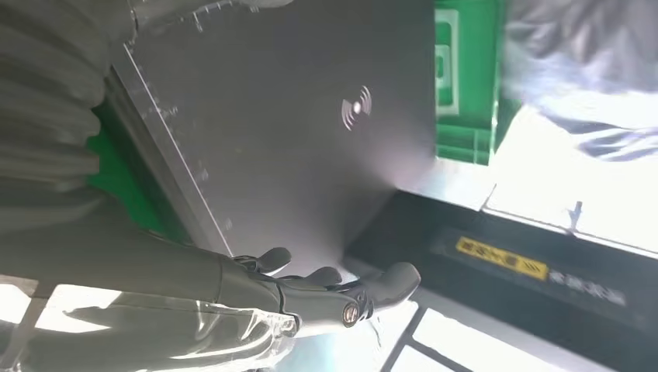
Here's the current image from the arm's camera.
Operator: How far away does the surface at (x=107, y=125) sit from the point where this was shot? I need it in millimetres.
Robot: 207
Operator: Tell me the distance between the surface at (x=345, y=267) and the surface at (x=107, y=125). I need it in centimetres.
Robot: 30.9
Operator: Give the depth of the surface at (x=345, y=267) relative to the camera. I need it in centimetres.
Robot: 43.0
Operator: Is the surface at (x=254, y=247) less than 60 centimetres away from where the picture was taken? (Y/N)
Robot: Y
